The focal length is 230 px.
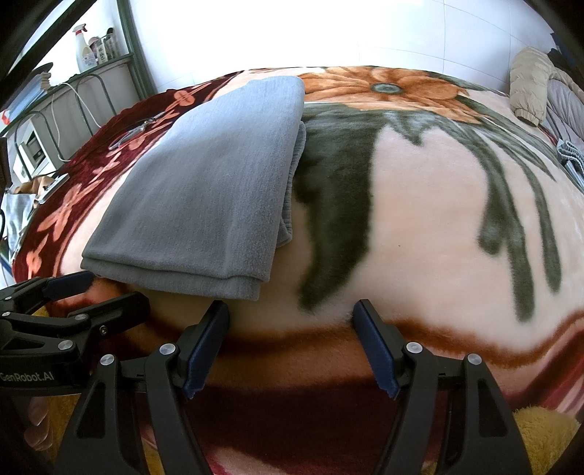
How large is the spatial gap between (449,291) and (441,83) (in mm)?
606

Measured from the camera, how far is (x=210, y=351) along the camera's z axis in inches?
3.34

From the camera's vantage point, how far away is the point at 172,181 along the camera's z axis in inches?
5.32

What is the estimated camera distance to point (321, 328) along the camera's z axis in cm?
10.9

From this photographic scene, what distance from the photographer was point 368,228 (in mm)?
133

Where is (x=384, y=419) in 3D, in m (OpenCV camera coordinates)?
(0.045, 0.085, 0.080)

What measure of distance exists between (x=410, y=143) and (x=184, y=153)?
19.6 centimetres

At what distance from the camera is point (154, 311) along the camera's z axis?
11.9 centimetres

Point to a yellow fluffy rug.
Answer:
[540,428]

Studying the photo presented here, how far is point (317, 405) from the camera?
0.090 metres

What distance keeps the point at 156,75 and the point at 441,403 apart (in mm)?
1220

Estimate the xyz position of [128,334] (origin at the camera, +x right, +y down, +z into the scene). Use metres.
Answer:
(-0.110, 0.059, 0.112)

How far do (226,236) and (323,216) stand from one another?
0.066 meters

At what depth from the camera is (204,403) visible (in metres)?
0.095

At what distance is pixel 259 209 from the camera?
0.100 metres

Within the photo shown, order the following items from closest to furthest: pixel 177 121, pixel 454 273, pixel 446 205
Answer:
pixel 454 273 < pixel 446 205 < pixel 177 121

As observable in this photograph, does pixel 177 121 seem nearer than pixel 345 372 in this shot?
No

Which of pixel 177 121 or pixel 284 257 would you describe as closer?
pixel 284 257
